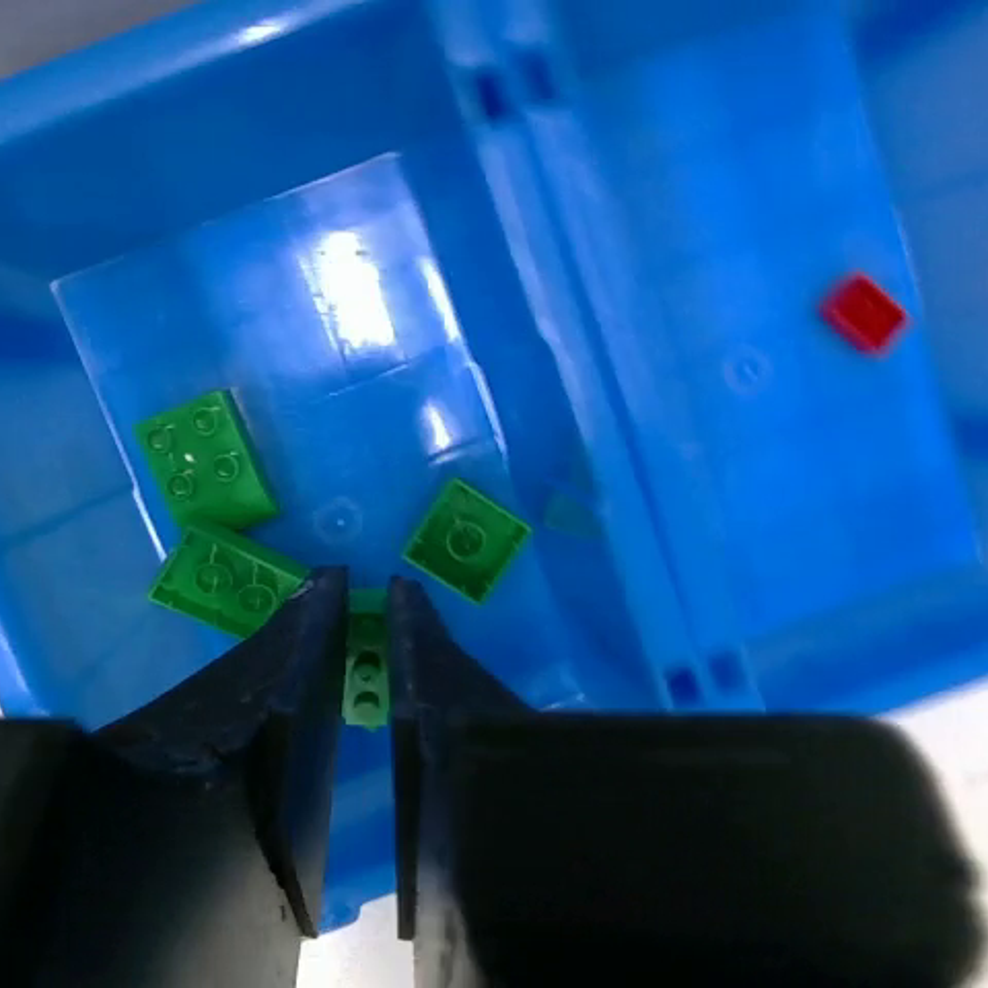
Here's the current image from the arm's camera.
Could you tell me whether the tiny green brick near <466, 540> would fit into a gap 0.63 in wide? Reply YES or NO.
NO.
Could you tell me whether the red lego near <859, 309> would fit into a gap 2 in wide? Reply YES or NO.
YES.
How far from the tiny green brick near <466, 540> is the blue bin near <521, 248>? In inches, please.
4.8
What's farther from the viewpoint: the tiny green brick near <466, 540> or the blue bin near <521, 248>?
tiny green brick
